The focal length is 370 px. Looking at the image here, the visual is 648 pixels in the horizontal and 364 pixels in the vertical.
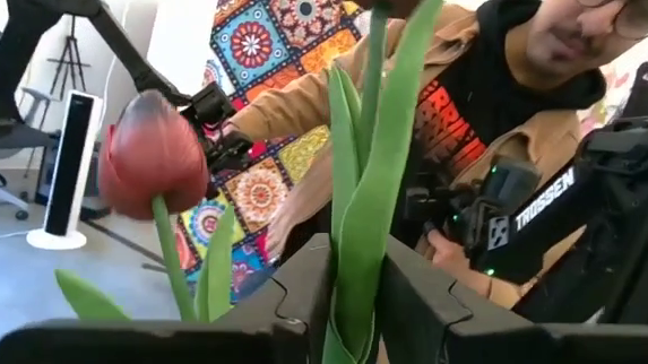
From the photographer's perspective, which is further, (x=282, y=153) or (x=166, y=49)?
(x=166, y=49)

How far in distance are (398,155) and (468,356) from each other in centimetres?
5.3

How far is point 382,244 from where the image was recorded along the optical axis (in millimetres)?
91

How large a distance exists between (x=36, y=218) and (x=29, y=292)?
974mm

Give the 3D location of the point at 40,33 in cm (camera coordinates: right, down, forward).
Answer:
(-52.0, -27.2, 66.0)

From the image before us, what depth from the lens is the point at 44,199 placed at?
2739 millimetres

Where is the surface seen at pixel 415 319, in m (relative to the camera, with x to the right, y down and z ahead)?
(0.017, 0.026, 0.069)

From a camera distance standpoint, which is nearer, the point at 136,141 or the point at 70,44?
the point at 136,141

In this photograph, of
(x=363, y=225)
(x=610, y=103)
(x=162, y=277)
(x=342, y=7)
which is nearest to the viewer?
(x=363, y=225)

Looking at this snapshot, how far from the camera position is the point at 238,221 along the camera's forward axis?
6.432 ft

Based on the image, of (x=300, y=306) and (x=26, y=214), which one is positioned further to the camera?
(x=26, y=214)

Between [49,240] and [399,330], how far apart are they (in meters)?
2.81

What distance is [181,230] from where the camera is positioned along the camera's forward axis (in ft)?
6.63

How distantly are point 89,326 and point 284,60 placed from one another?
1904 mm

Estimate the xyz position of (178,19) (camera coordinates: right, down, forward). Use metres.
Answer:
(-1.302, -1.446, 3.244)

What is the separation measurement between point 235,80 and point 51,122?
2.02 m

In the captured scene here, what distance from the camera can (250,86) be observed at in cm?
185.8

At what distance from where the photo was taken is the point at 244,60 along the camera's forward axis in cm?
185.0

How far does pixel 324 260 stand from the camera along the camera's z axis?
0.274 ft

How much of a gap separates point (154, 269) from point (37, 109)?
1.62m

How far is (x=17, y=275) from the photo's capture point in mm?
1861

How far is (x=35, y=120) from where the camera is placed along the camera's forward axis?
2757 mm

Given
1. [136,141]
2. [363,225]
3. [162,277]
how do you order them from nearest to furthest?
[363,225], [136,141], [162,277]
